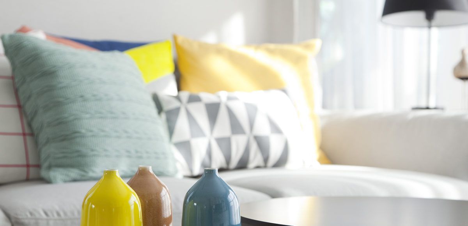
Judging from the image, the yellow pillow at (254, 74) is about 0.51 metres long.
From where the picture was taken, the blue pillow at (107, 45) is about 2.79 metres away.
